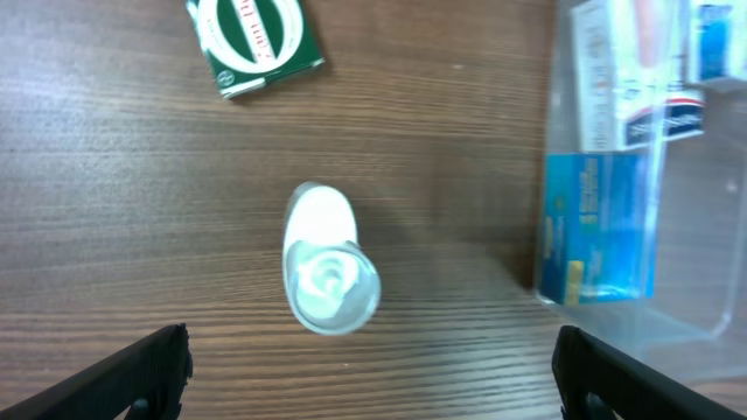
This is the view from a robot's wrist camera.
<question>If this picture were projected onto a translucent screen, which side would the green box at x=258, y=44 be on for someone watching from behind it: right or left?</question>
<answer>right</answer>
<question>From the middle of the image, which direction, right or left, should a sideways sweep go so that it meets the container at x=672, y=321 on its way to the border?</question>
<answer>right</answer>
